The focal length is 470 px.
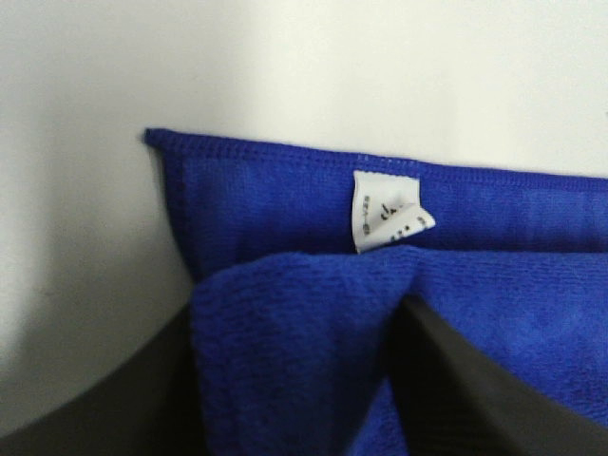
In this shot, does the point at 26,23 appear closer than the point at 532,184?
Yes

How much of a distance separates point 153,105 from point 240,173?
0.03 meters

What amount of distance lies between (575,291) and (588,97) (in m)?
0.09

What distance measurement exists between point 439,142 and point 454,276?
2.25 inches

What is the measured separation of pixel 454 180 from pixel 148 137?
10.2 cm

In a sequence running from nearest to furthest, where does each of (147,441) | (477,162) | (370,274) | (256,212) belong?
(147,441) → (370,274) → (256,212) → (477,162)

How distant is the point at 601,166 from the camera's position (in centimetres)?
19.9

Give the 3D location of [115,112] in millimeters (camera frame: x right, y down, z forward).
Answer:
(-47, -24, 118)

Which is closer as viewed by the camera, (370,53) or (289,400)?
(289,400)

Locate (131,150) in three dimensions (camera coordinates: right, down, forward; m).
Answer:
(-0.043, -0.014, 0.119)

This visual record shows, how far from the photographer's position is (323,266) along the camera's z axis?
9.5cm

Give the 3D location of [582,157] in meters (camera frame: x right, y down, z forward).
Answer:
(0.115, -0.021, 0.194)

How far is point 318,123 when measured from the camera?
0.14m

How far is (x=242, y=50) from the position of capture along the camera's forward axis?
5.19 inches

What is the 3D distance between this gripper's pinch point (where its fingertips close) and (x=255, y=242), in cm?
2.7

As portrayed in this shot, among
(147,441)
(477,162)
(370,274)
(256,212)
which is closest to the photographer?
(147,441)

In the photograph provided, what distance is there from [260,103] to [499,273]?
8.3cm

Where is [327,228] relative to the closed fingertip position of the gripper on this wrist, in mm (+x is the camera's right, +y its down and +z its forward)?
(8, -25, 21)

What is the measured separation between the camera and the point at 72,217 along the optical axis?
11.3 centimetres

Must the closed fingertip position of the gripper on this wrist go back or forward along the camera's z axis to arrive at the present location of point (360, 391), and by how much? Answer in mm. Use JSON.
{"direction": "back", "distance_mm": 22}

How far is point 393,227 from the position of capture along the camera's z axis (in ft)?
0.48

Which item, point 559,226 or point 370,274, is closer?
point 370,274

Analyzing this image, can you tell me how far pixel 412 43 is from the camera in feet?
0.51

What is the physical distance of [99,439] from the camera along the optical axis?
0.204 feet

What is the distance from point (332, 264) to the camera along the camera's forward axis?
97 millimetres

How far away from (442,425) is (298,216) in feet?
0.23

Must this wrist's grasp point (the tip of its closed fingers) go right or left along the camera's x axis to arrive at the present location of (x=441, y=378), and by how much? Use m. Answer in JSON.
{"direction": "right", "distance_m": 0.025}
